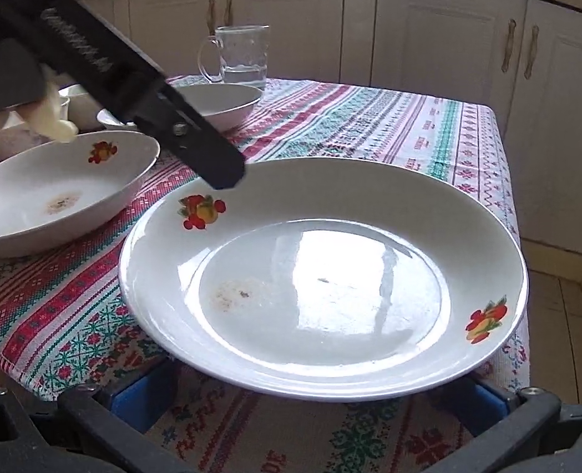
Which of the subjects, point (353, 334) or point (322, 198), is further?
point (322, 198)

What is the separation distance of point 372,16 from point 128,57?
1009mm

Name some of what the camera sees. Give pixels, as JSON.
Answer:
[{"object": "glass jug", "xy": [237, 55]}]

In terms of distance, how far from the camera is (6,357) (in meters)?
0.161

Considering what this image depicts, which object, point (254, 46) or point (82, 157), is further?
point (254, 46)

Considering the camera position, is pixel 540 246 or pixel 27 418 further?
pixel 540 246

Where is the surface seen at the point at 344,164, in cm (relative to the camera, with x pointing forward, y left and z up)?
(24.8, -3.2, 4.4)

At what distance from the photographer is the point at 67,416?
7.5 centimetres

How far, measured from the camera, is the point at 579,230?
96.6 centimetres

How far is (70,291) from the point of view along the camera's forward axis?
0.202 metres

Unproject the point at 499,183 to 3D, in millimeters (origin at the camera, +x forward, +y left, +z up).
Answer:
(315, -173, 47)

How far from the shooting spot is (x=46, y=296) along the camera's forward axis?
197 millimetres

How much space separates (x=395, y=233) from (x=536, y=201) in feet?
3.249

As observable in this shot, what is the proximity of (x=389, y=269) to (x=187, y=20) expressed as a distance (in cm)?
123.0

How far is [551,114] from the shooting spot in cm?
86.6

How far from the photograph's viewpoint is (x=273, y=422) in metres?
0.137

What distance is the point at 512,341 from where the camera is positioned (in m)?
0.159

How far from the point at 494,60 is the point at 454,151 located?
70.9cm
